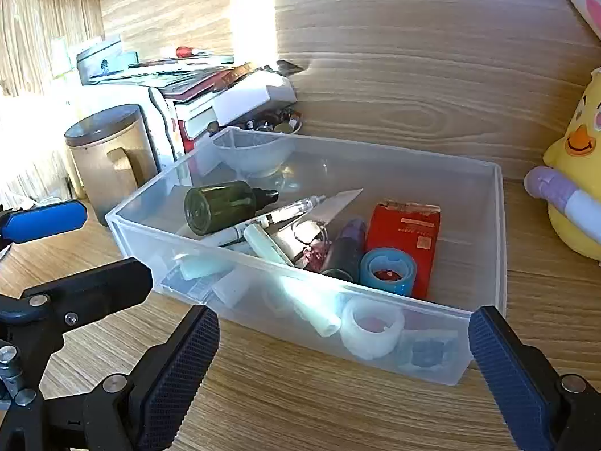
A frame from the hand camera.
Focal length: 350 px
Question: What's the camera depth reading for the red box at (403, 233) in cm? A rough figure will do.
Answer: 27 centimetres

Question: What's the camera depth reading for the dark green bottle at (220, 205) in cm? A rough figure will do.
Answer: 27 centimetres

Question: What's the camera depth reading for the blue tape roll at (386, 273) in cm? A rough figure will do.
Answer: 24 centimetres

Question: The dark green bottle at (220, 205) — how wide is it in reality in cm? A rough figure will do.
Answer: 4 centimetres

